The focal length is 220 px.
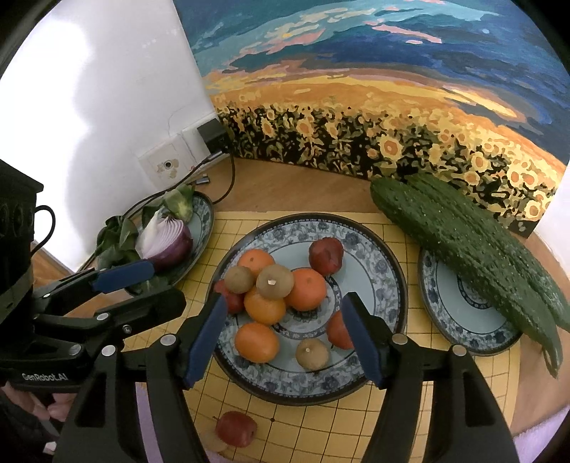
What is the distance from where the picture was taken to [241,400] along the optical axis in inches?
5.75

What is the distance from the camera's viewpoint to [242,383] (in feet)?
0.457

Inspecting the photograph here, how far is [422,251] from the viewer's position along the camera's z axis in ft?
0.551

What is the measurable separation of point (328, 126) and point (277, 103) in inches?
2.88

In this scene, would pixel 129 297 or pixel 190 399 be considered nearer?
pixel 190 399

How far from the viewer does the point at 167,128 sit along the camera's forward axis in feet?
0.974

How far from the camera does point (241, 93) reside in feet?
0.835

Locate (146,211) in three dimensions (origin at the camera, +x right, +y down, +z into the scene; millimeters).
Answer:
(-187, -37, 251)

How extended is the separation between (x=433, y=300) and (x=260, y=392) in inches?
6.18

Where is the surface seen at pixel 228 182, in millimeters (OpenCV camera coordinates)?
(-92, -91, 337)

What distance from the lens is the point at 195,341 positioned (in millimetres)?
73

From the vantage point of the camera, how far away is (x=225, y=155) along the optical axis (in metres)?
0.384

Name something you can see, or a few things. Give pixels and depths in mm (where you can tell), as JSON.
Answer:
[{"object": "sunflower painting", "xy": [356, 106], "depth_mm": 192}, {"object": "red apple", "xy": [235, 428]}, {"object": "blue patterned fruit plate", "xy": [374, 249], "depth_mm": 184}]

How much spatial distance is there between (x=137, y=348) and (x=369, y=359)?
0.851ft

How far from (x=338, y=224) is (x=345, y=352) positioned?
0.117 m

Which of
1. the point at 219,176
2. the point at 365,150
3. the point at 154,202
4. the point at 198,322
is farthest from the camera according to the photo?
the point at 219,176

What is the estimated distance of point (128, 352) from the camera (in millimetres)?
62

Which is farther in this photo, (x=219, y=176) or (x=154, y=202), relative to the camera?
(x=219, y=176)
